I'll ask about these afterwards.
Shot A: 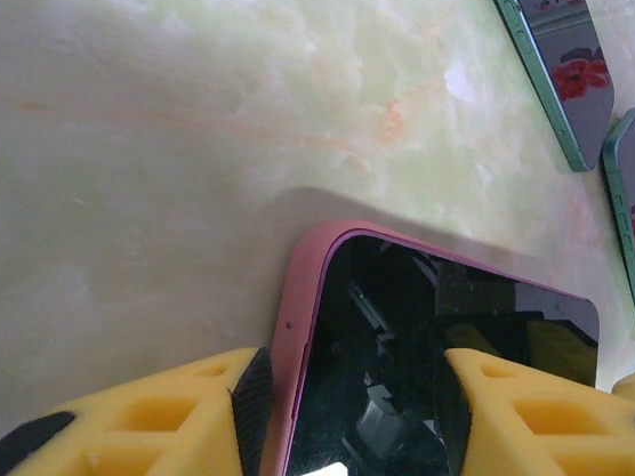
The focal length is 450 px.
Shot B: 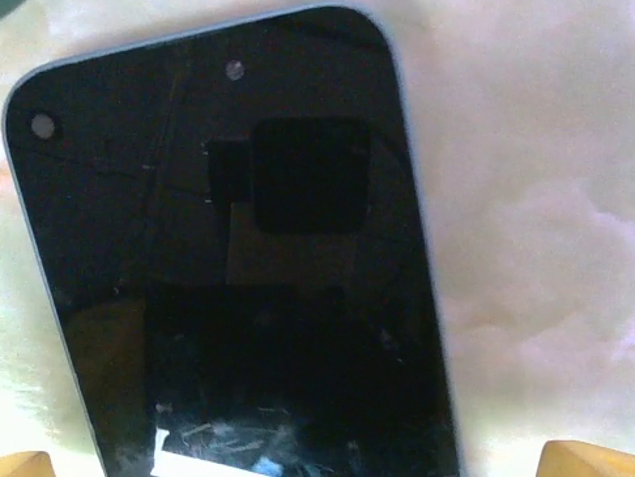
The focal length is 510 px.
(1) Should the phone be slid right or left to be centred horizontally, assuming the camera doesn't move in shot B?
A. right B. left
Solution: A
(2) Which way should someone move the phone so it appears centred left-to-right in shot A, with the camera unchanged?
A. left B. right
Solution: A
